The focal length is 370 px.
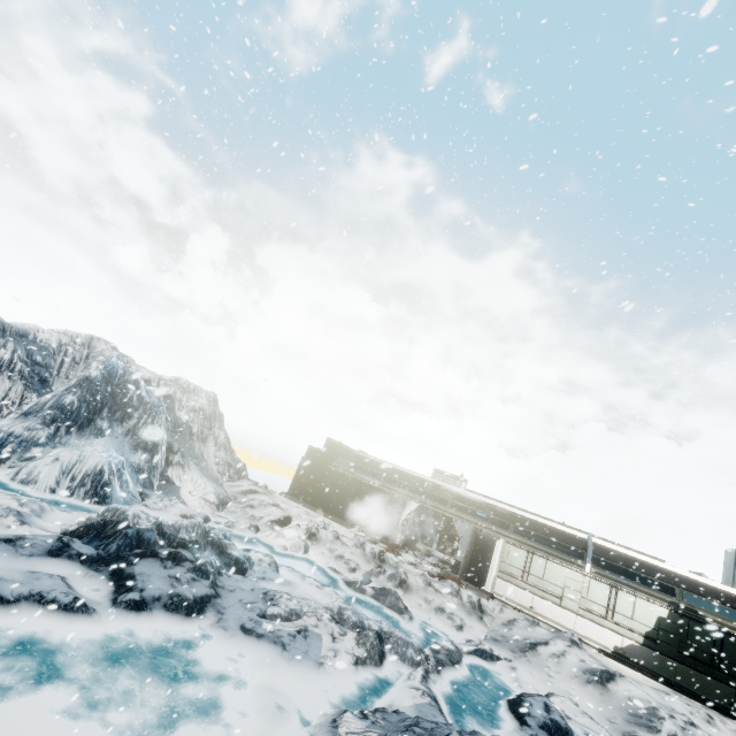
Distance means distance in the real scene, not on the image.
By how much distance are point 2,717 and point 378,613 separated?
11.4 metres

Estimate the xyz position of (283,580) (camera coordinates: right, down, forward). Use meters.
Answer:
(-2.93, 7.35, 12.75)

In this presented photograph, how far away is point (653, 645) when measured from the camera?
15531 mm

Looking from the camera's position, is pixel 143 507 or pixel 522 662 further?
pixel 143 507

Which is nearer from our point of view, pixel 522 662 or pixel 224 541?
pixel 224 541

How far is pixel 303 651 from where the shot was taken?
874cm

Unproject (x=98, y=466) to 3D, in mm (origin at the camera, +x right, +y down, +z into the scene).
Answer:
(-10076, 3674, 13750)

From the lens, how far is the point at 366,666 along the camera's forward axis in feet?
30.5

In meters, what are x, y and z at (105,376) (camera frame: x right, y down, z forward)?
(-13.68, 0.45, 19.16)

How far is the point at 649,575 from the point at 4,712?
2336cm

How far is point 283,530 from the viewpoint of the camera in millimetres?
18172

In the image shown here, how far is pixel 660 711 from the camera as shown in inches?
459

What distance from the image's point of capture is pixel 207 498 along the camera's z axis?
60.2ft

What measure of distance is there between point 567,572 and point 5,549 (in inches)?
822

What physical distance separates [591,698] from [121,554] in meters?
15.3

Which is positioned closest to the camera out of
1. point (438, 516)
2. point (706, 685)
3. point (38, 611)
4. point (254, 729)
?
point (254, 729)

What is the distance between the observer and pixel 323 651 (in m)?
9.05

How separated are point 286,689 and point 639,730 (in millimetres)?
11303

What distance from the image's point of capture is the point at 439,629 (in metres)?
14.3

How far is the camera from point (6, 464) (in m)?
13.1

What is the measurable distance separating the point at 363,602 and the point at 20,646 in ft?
35.5

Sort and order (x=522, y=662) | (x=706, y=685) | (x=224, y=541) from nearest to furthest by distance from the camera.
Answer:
(x=224, y=541) → (x=522, y=662) → (x=706, y=685)

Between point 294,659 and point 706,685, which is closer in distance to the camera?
point 294,659
